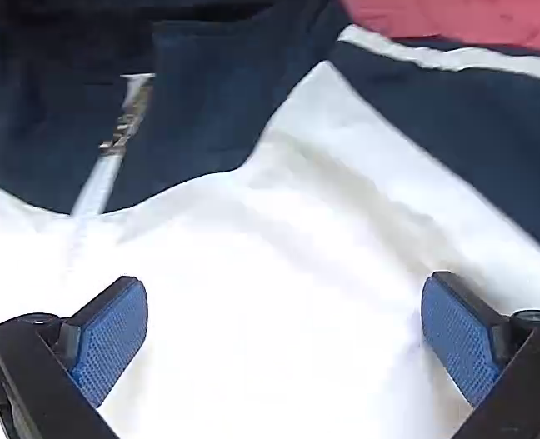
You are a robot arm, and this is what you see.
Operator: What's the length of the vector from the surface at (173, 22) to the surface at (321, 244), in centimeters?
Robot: about 13.5cm
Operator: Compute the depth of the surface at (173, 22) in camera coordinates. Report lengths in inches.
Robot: about 9.9in
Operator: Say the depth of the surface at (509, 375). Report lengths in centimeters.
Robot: about 8.0cm
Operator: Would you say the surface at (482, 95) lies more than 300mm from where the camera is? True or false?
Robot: false
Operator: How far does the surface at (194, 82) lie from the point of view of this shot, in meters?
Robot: about 0.219m
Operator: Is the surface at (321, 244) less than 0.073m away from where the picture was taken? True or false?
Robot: false
